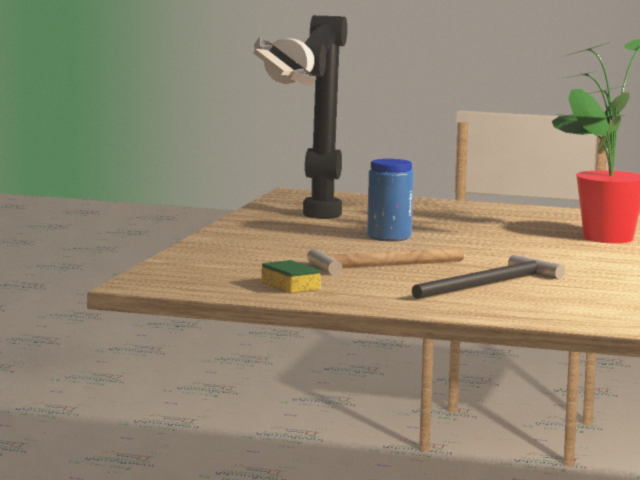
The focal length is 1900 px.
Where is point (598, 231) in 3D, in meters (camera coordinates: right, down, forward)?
(0.545, -0.017, 3.712)

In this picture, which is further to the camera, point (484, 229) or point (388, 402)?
point (388, 402)

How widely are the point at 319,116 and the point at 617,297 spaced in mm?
886

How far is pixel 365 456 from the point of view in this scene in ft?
16.13

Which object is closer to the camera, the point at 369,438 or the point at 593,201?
the point at 593,201

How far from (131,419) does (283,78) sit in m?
1.90

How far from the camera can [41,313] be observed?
6366mm

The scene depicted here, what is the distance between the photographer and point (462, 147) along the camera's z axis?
16.996 ft

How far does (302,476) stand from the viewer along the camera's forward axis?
15.569 ft

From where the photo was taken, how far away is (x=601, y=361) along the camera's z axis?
5910 millimetres

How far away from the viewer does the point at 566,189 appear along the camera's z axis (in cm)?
513.9

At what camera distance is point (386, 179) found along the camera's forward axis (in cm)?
365.5

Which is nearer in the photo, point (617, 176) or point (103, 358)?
point (617, 176)

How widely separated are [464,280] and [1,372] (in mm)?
2671

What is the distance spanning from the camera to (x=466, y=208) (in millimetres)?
4053

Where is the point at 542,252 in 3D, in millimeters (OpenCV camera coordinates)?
(424, 24, 3612)

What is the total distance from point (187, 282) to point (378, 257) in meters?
0.37
